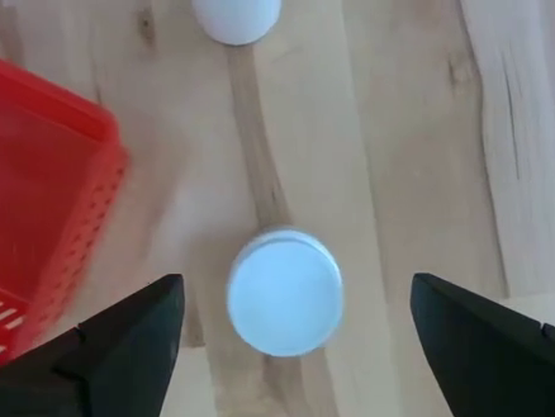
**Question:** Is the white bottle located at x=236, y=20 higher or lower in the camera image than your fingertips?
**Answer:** higher

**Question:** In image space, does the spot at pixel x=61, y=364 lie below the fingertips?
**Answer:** yes

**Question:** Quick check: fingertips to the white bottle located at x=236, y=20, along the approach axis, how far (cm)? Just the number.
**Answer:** 9.9

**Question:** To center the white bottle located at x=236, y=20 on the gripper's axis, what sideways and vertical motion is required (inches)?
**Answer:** left 1.0, up 3.0

